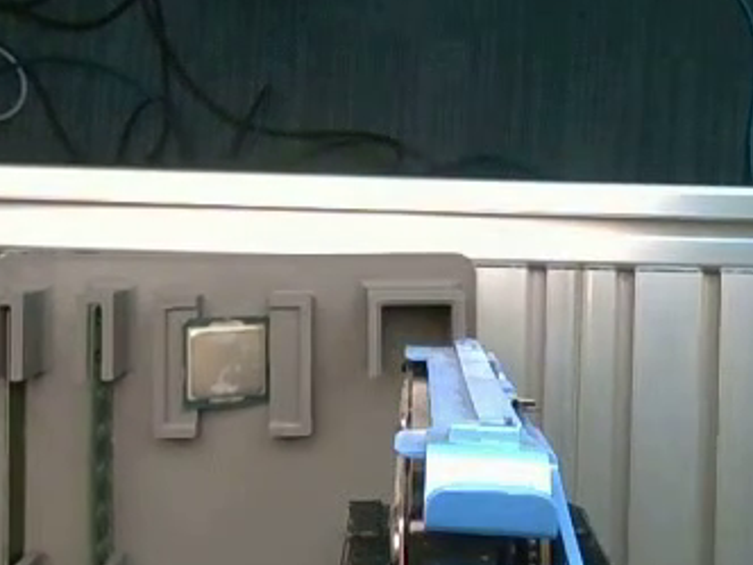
The span of the small chip @ column 227, row 352 from edge to edge is 3.3 cm.
